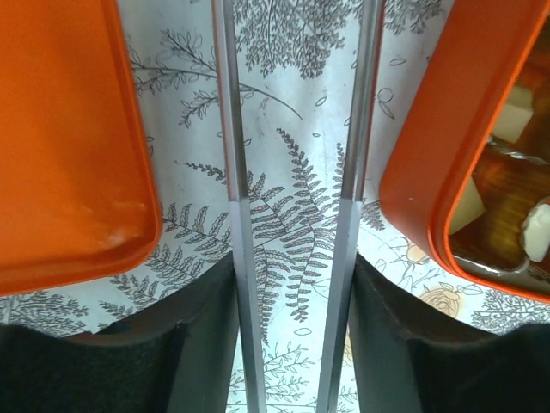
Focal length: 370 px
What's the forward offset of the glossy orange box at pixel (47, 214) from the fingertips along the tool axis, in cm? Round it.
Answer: 2 centimeters
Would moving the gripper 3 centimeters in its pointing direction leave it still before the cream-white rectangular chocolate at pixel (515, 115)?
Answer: Yes
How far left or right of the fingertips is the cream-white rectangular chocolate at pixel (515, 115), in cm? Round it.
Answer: Right: 9 centimeters
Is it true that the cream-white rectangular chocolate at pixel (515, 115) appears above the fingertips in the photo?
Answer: Yes
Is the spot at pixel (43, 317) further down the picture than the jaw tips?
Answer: Yes
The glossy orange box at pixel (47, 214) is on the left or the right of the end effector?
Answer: Left
